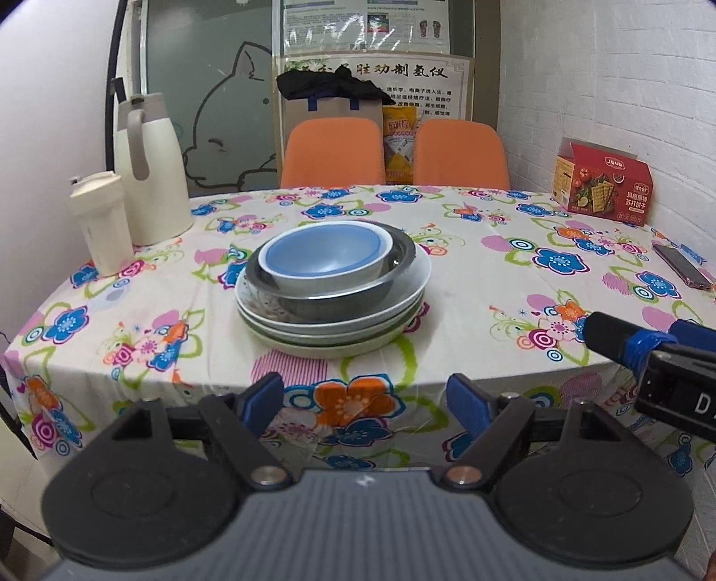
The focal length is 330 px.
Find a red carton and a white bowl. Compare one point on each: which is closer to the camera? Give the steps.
Red carton: at (598, 180), depth ≈ 56.5 cm
White bowl: at (339, 255), depth ≈ 31.4 cm
Depths: 31.4 < 56.5
Answer: white bowl
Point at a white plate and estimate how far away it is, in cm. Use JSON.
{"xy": [264, 309], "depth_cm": 25.2}
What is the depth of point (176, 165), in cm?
46.4
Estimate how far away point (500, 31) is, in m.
1.14
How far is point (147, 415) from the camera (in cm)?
7.7
